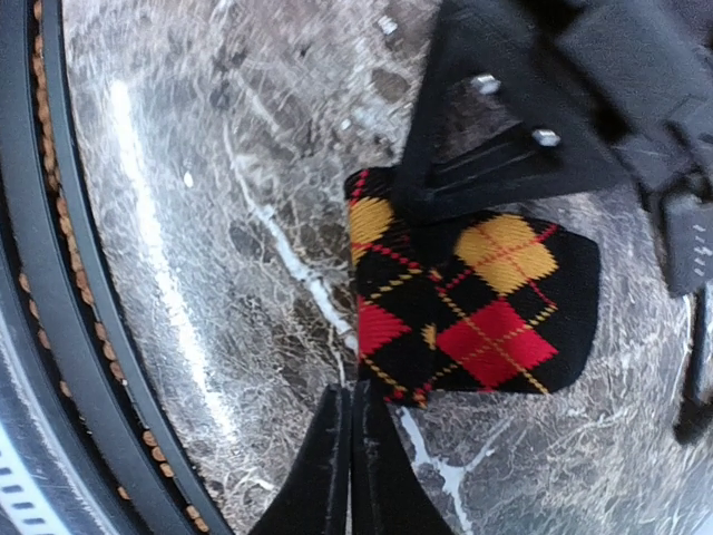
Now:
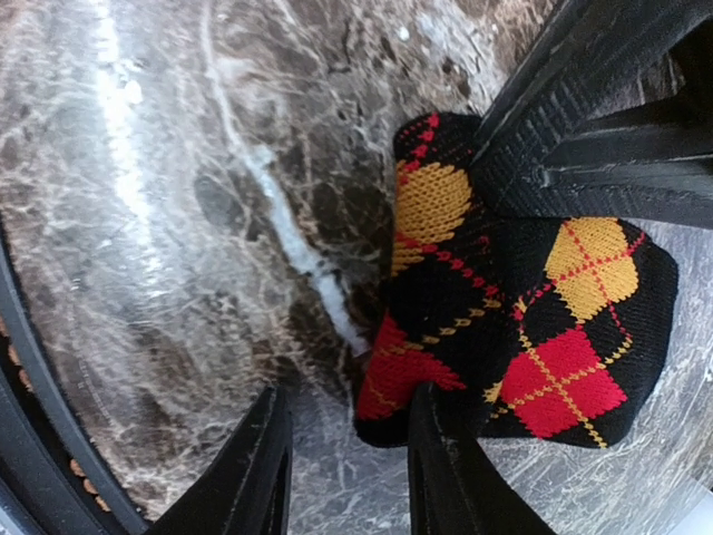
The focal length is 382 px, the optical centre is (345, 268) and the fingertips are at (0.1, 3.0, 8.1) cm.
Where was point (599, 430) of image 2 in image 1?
[538, 378]
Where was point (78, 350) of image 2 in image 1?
[158, 340]
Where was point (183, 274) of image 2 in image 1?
[226, 286]
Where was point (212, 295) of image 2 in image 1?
[244, 298]
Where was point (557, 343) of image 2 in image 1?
[486, 312]
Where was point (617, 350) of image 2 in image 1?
[540, 314]
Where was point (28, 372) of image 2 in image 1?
[120, 364]
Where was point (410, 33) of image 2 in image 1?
[349, 124]
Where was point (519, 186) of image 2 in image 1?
[415, 204]
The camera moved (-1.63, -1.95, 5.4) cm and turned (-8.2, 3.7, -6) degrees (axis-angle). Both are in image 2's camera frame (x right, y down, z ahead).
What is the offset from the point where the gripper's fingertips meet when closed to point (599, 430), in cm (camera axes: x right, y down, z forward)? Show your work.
Match in image 1: (538, 378)
Lens distortion: too large to triangulate
Estimated depth ≈ 9.8 cm
Right of the camera ≈ 8.4 cm
Down from the camera ≈ 5.3 cm
From the fingertips = (right, down, depth) - fingertips = (8.4, 5.3, 9.8) - (0.1, 3.0, 8.1) = (8.3, 2.3, 1.7) cm
Is that point where the fingertips would close? no
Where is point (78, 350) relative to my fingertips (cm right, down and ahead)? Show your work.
Match in image 1: (158, 340)
Lens distortion: too large to triangulate
Estimated depth ≈ 7.8 cm
Right of the camera ≈ -6.7 cm
Down from the camera ≈ 2.1 cm
From the fingertips = (right, down, depth) - fingertips = (-6.7, 2.1, 7.8) - (0.1, 3.0, 8.1) = (-6.8, -0.9, -0.3) cm
Is that point where the fingertips would close? no
